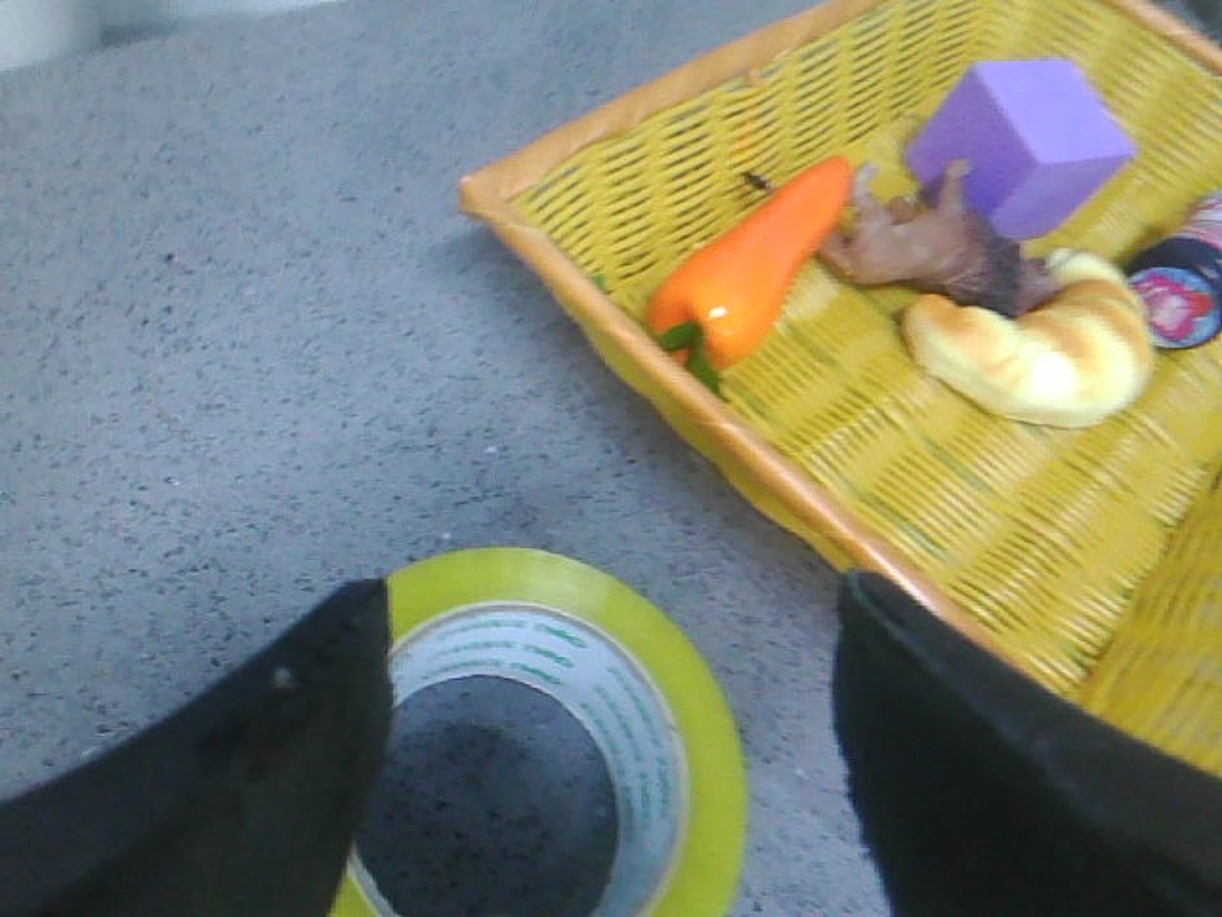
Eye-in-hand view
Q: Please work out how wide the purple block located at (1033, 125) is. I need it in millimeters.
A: 73 mm
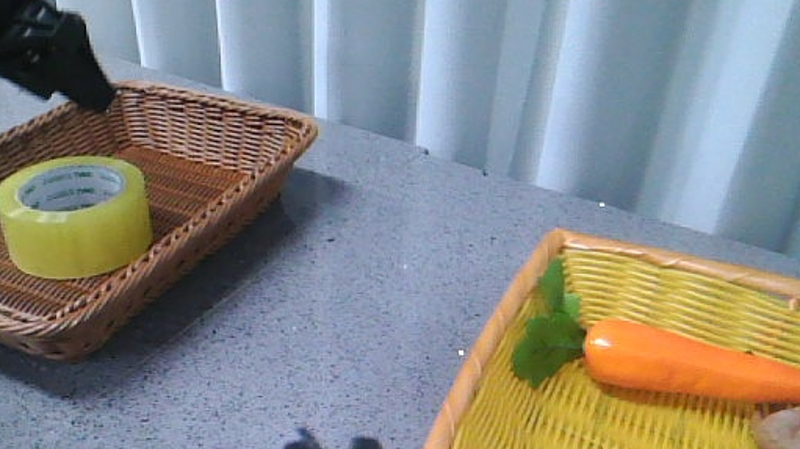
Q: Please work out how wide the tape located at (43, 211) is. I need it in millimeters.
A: 105 mm
